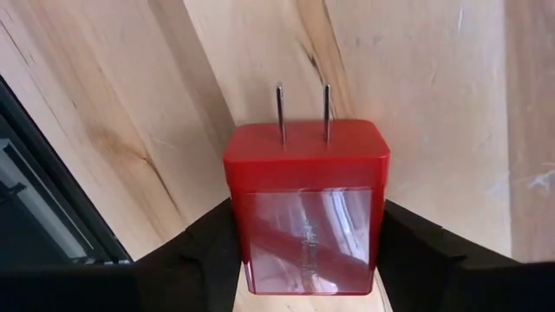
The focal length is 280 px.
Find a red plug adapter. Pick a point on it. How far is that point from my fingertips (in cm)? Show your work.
Where the fingertips would meet: at (310, 204), depth ~ 10.9 cm
Red plug adapter: at (307, 177), depth ~ 7.5 cm
Ahead = object depth - fingertip depth = 7.5 - 10.9 = -3.4 cm
Right of the fingertips ~ -0.4 cm
Down from the fingertips ~ -1.3 cm
Straight-line distance = sqrt(ahead**2 + right**2 + down**2) = sqrt((-3.4)**2 + (-0.4)**2 + (-1.3)**2) = 3.7 cm
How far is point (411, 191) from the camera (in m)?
0.097
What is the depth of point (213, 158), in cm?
10.3
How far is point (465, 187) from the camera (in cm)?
9.3
